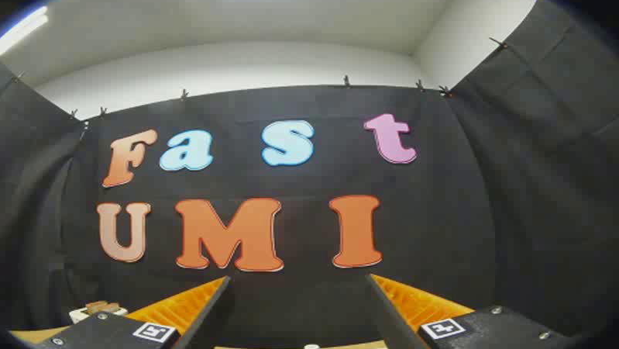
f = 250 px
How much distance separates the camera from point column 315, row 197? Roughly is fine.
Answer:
78 cm.
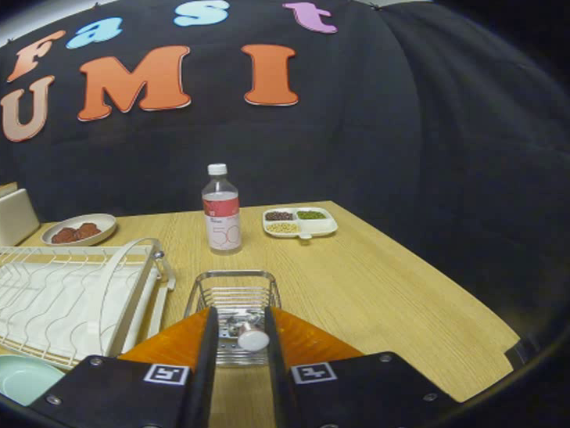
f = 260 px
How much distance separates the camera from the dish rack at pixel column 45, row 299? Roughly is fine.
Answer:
24 cm.
